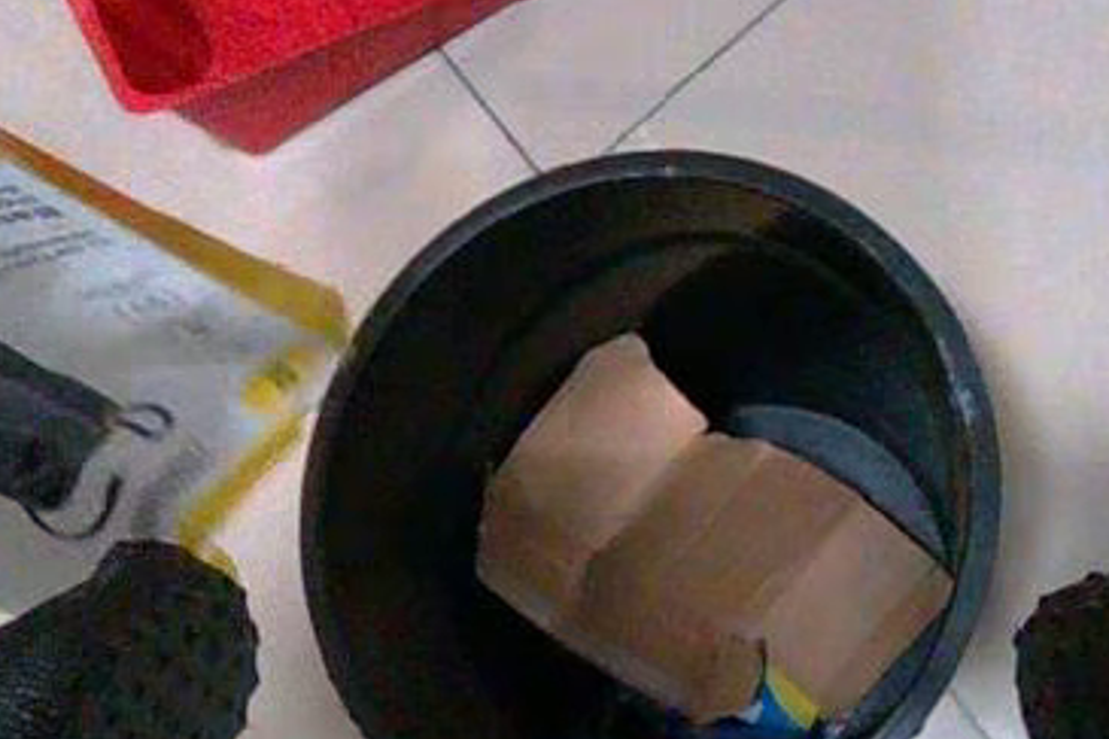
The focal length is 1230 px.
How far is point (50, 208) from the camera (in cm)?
21.6
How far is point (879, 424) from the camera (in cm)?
59.8
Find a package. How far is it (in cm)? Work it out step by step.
Position in the image: (694, 558)
Edges: (524, 436), (873, 684)
Apparent size = √((873 - 524)² + (684 - 436)²) = 428 px
Actual size ≈ 20.4 cm
Depth = focal length × actual size / apparent size = 1230 × 20.4 / 428 = 58.6 cm
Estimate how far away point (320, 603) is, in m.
0.464
